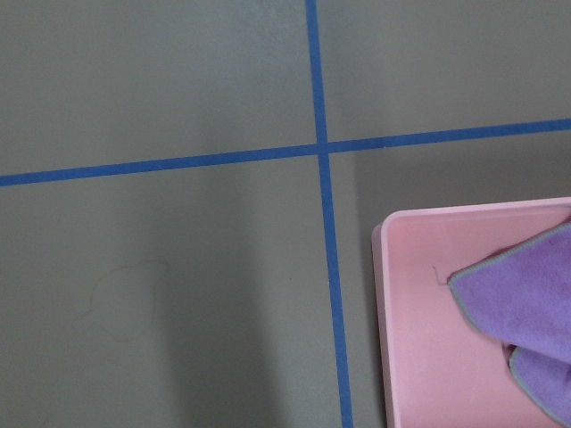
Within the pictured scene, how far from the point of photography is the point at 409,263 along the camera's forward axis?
372mm

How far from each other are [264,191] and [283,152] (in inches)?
1.56

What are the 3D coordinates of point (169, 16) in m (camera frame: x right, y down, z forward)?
(-0.111, -0.187, 0.392)

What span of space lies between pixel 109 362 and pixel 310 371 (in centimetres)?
18.8

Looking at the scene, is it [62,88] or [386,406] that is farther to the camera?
[62,88]

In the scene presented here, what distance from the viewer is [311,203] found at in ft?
1.250

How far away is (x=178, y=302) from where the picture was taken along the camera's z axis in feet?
1.258

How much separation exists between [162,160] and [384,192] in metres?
0.209

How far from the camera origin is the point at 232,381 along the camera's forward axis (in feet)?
1.246

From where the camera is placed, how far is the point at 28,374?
15.36 inches

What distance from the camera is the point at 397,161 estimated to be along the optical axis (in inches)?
14.87

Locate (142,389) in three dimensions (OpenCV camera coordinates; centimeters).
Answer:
(-13.4, 16.4, 38.4)

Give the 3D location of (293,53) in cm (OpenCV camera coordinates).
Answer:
(0.7, -14.8, 38.5)

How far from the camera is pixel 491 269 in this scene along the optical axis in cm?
36.7

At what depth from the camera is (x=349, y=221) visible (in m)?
0.379

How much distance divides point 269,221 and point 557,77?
0.292 metres

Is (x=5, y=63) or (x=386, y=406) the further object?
(x=5, y=63)

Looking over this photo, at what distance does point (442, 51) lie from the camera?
0.378 meters

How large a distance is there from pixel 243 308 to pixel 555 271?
0.279 metres

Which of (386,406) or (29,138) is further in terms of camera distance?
(29,138)

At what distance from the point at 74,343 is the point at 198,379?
0.402 ft
